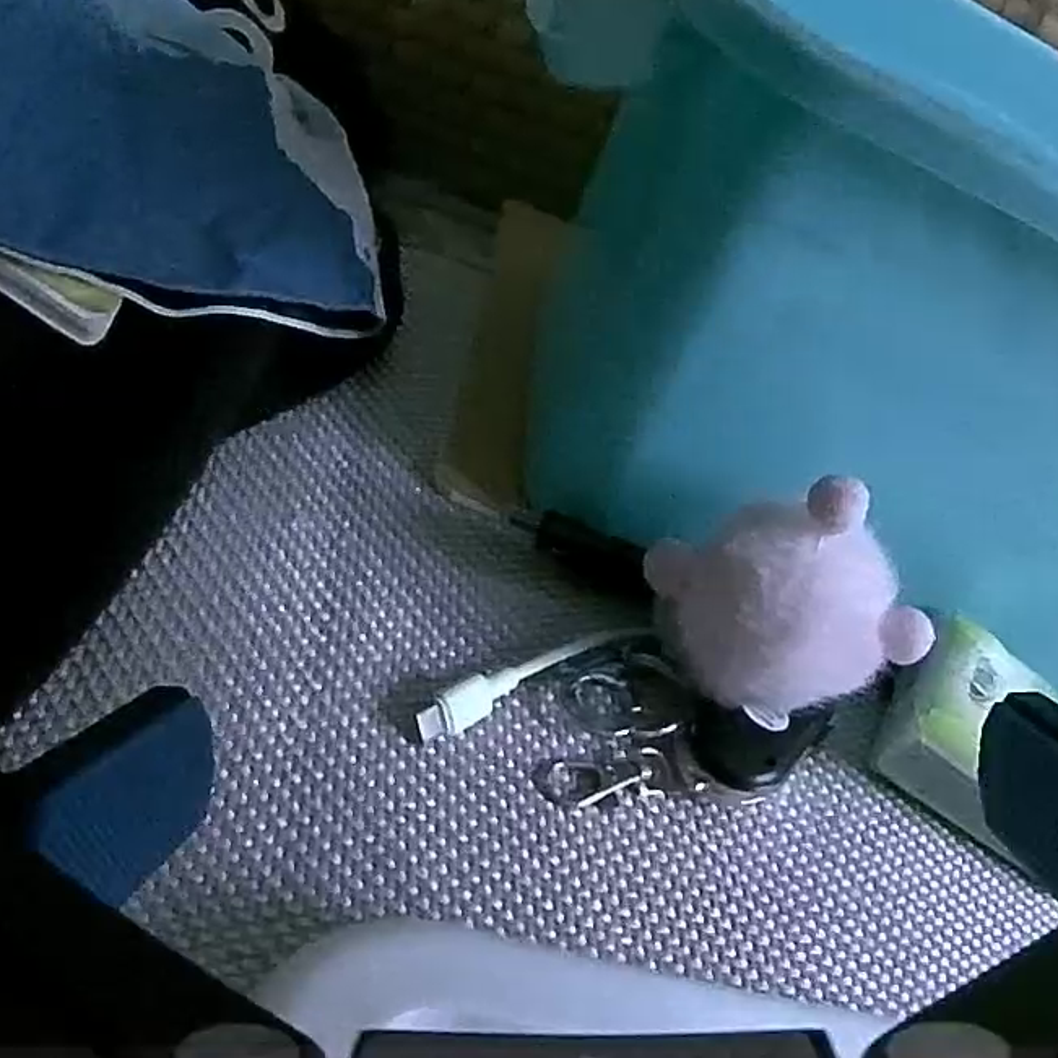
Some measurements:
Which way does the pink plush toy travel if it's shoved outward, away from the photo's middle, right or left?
Right
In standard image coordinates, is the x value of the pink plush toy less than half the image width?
No
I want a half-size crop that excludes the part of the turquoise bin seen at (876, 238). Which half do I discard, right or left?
Right
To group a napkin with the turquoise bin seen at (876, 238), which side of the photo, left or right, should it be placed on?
Right
